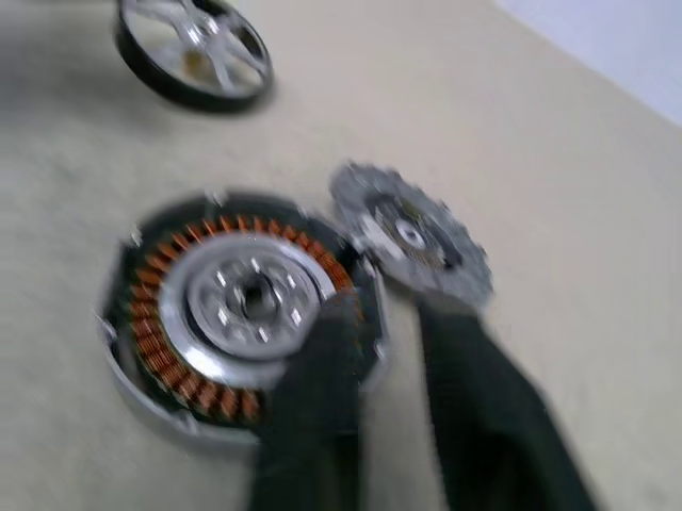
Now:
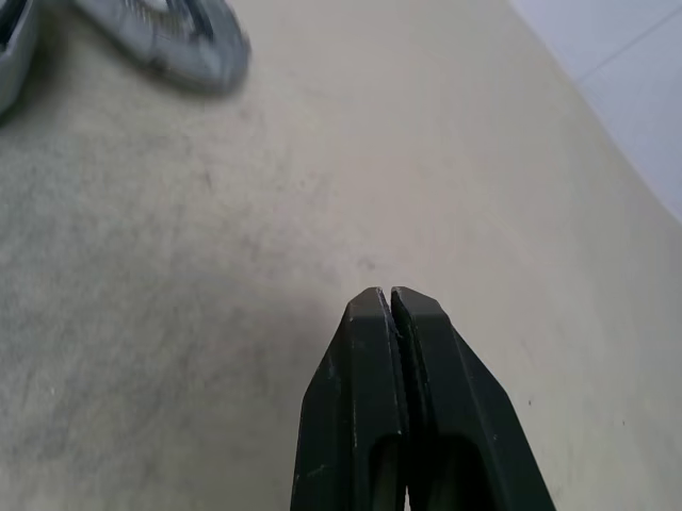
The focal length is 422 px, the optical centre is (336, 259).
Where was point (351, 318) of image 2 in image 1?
on the gripper
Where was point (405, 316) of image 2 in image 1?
on the gripper
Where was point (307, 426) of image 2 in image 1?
on the gripper
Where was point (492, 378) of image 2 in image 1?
on the gripper
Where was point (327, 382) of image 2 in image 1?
on the gripper
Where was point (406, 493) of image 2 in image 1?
on the gripper
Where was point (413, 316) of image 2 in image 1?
on the gripper
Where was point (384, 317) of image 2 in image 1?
on the gripper
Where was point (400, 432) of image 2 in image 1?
on the gripper
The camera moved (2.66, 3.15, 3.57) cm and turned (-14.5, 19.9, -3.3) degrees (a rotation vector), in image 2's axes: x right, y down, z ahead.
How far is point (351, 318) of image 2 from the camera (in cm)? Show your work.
Same point in image 1: it moves with the camera, so can't triangulate
Estimated depth ≈ 7.6 cm
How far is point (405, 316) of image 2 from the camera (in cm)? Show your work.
Same point in image 1: it moves with the camera, so can't triangulate
Estimated depth ≈ 7.7 cm
